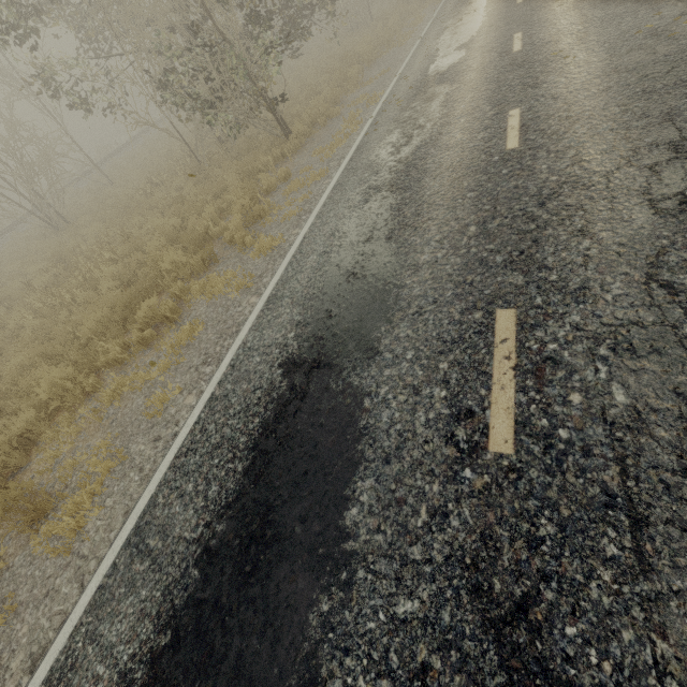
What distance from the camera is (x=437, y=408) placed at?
304 cm

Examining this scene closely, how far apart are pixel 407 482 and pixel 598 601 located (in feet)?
4.17

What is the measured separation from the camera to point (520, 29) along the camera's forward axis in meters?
9.09

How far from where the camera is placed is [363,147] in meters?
8.30

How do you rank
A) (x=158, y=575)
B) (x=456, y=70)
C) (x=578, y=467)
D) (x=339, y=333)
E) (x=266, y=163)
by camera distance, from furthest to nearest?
(x=266, y=163)
(x=456, y=70)
(x=339, y=333)
(x=158, y=575)
(x=578, y=467)

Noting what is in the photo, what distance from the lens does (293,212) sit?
7.67 meters

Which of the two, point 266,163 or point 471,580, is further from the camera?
point 266,163

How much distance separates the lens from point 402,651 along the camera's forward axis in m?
2.10

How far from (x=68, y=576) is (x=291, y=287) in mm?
4440

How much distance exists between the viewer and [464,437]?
278 cm

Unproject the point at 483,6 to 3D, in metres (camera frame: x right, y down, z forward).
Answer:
(5.12, -12.29, 12.55)

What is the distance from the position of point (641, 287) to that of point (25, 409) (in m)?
9.17

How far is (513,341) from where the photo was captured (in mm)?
3164

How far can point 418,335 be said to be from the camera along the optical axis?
3676mm

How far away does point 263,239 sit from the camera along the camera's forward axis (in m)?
7.00

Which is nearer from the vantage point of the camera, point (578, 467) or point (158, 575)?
point (578, 467)

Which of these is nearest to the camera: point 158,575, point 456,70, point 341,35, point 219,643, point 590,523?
point 590,523

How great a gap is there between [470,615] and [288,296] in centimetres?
433

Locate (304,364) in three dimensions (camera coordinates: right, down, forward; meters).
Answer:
(-0.47, 0.25, 4.14)

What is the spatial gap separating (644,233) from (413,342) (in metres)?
2.49

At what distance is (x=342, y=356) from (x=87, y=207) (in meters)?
21.9

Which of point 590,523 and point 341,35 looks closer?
point 590,523

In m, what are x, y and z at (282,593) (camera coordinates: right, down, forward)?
(-0.46, 1.87, 2.58)
